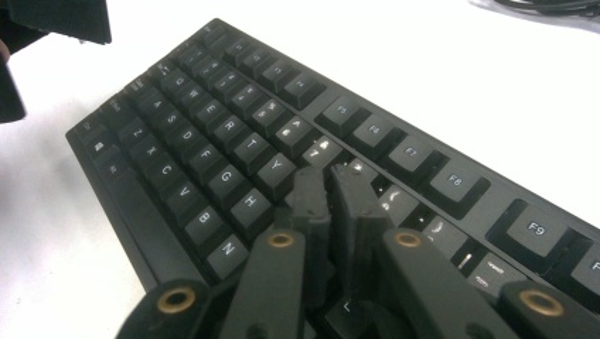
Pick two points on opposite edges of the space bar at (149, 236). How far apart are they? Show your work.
Actual span ≈ 1.6 cm
Opposite edges: (136, 245), (167, 225)
Span in the image = √((167 - 136)² + (245 - 225)²) = 37 px
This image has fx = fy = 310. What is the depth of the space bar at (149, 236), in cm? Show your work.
Distance = focal length · actual span / span in the image = 310 · 1.6 / 37 = 13.4 cm
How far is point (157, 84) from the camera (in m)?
0.193
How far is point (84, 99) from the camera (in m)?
0.234
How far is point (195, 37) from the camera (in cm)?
21.0
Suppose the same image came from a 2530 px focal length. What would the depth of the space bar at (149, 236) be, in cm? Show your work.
Distance = focal length · actual span / span in the image = 2530 · 1.6 / 37 = 109.4 cm
